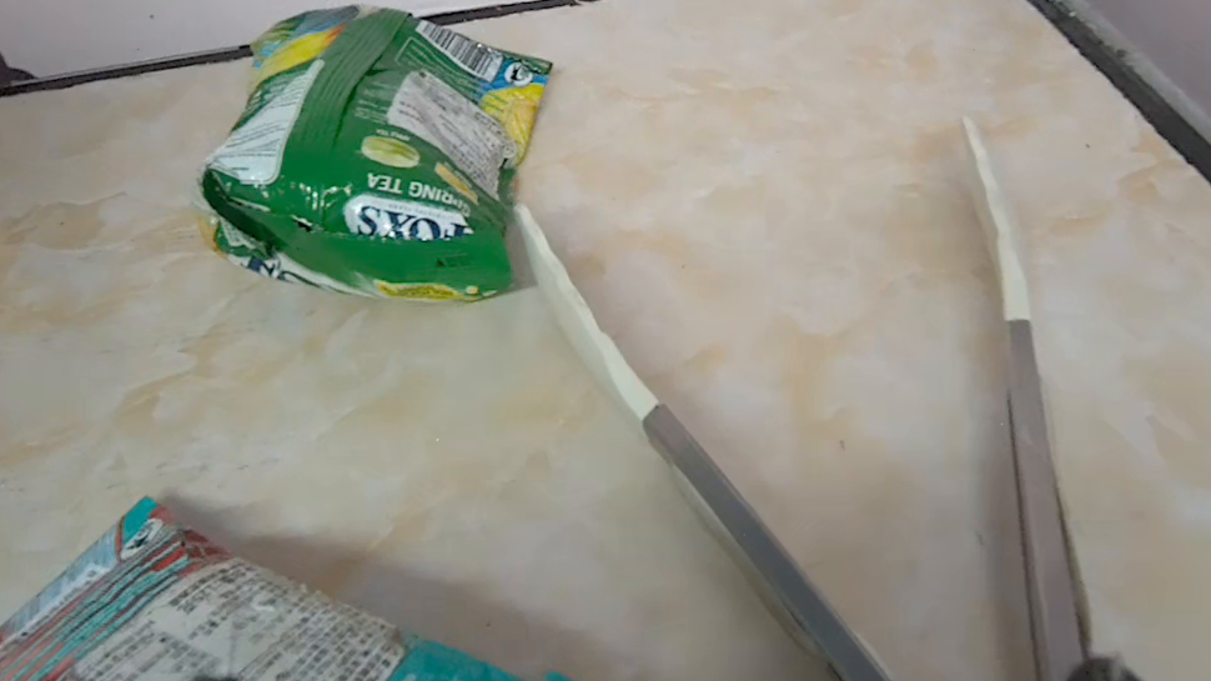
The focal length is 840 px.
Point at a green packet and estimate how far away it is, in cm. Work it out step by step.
Position in the image: (356, 179)
Opposite edges: (235, 125), (512, 177)
Apparent size = √((512 - 235)² + (177 - 125)²) = 282 px
Actual size ≈ 9.7 cm
Depth = focal length · actual size / apparent size = 840 · 9.7 / 282 = 28.9 cm
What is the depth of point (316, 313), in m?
0.297
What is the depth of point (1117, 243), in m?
0.301
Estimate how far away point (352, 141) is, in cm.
28.1
